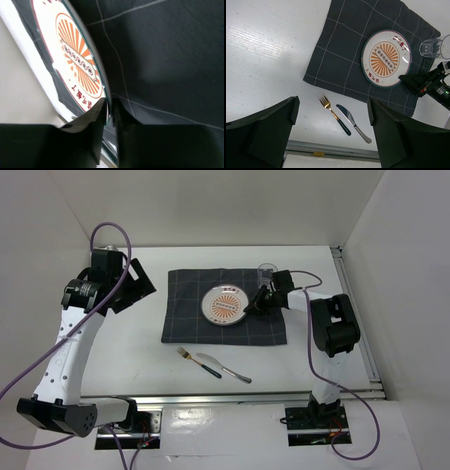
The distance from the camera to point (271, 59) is 36.4 cm.
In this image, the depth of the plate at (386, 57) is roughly 48.7 cm.
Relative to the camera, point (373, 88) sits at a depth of 49.0 cm.
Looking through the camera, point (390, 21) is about 46.0 cm away.
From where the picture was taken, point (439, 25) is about 55.1 cm away.
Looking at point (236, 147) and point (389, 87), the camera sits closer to point (236, 147).
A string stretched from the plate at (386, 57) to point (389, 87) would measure 10.8 cm.
